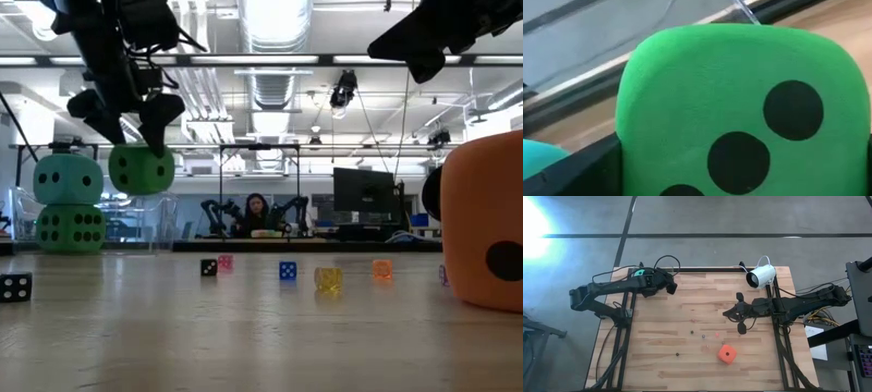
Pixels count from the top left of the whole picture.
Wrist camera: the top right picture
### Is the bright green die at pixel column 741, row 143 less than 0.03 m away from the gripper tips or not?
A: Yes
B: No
A: Yes

